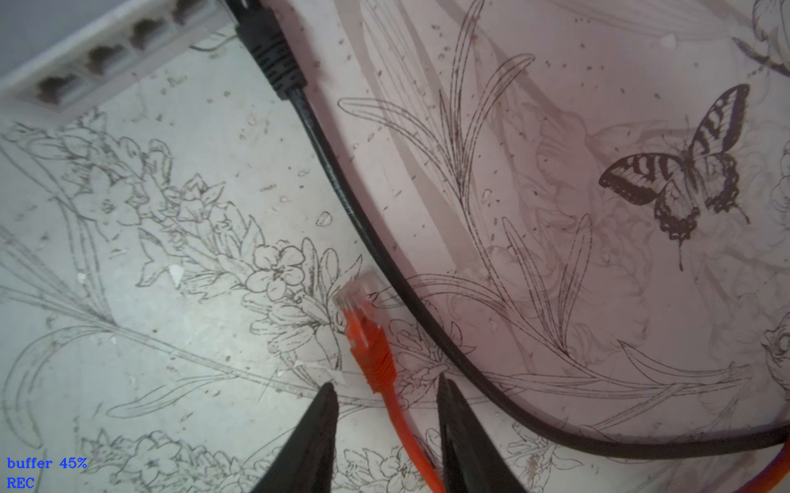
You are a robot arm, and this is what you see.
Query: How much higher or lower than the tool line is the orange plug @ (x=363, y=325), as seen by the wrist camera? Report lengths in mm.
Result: up: 12
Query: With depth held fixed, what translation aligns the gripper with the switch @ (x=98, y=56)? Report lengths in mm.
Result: left: 86; up: 96
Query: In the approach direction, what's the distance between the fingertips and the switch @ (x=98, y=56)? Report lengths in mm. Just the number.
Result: 38
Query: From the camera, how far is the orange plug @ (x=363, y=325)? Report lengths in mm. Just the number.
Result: 107
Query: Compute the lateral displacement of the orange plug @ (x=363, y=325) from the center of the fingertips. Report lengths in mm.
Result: left: 8
